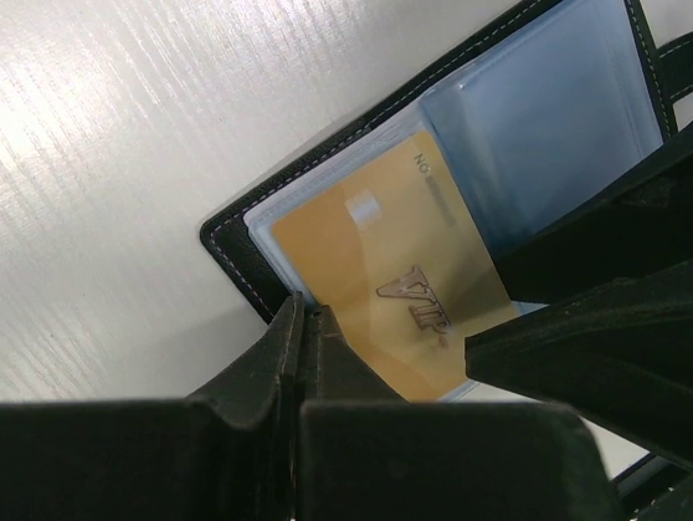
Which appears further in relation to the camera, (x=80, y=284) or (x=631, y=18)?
(x=631, y=18)

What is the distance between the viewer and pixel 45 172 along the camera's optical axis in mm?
121

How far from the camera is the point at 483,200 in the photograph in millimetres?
158

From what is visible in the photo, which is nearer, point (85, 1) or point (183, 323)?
point (85, 1)

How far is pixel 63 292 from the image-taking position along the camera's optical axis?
0.130 m

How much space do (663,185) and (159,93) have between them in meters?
0.132

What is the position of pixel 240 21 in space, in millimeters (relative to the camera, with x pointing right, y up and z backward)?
(-28, 63, -126)

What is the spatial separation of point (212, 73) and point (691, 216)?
0.130m

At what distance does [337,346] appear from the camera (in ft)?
0.343

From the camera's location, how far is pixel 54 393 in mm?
137

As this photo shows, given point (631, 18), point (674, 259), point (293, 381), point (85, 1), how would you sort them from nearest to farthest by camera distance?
point (293, 381), point (85, 1), point (674, 259), point (631, 18)

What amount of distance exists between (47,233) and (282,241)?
2.44 inches

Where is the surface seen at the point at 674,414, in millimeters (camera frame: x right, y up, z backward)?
(78, -36, -116)

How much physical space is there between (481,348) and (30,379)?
0.126 m

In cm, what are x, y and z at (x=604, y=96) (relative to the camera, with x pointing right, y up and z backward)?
(8.6, 5.4, -16.2)

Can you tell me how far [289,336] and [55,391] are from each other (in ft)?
0.256

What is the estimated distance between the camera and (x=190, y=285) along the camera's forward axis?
0.462ft

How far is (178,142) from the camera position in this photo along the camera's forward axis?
0.424ft

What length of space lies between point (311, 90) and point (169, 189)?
0.048 meters

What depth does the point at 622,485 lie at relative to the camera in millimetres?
235

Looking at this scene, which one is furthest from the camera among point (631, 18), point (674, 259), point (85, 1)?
point (631, 18)

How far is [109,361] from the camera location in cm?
13.9

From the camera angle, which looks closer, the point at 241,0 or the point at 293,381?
the point at 293,381
